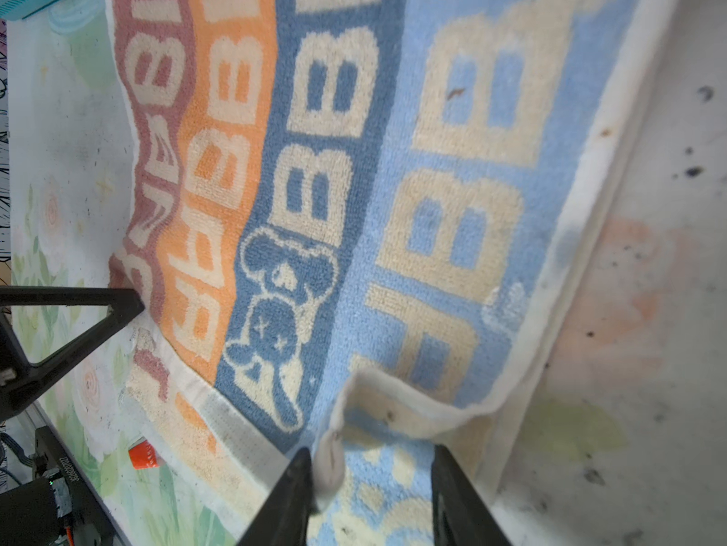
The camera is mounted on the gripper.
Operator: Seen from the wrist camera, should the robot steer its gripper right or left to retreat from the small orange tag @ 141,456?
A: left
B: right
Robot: B
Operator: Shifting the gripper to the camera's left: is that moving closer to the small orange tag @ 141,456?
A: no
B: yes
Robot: B
